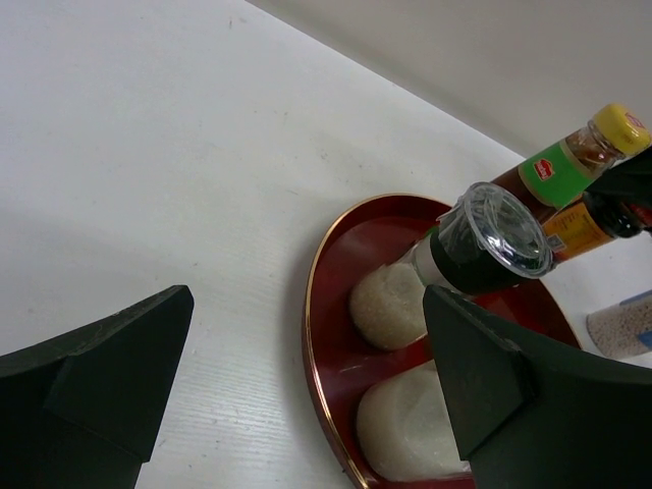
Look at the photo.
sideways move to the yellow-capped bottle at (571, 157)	16.2 centimetres to the right
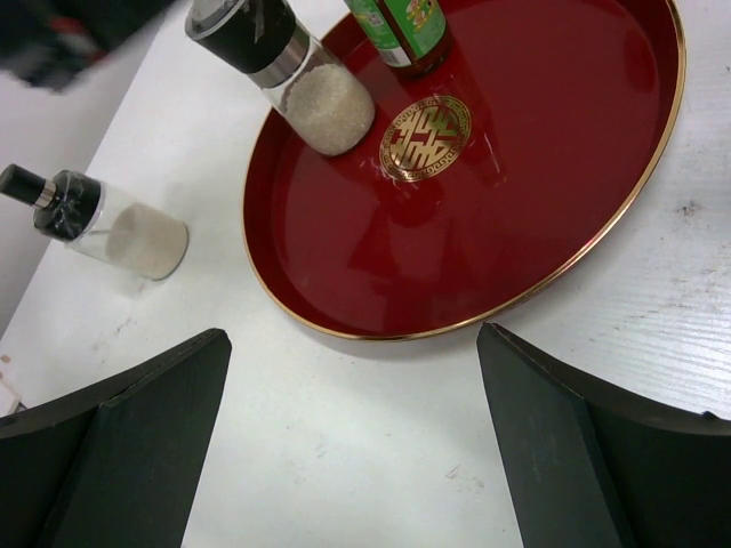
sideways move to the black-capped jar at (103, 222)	21.2 centimetres to the left
